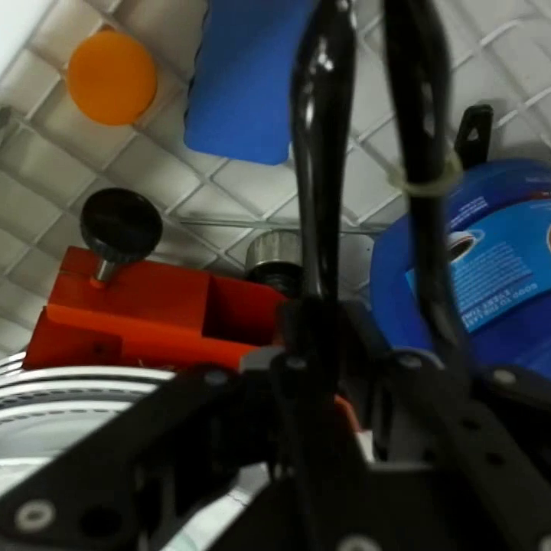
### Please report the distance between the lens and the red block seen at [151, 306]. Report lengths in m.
0.289

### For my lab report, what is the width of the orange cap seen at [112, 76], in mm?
40

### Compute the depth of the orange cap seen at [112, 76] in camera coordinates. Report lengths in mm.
252

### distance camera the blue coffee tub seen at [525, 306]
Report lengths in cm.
22.1

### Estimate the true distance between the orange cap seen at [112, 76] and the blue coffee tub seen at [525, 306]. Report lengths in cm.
19.9

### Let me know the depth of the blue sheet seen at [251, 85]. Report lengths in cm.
24.1

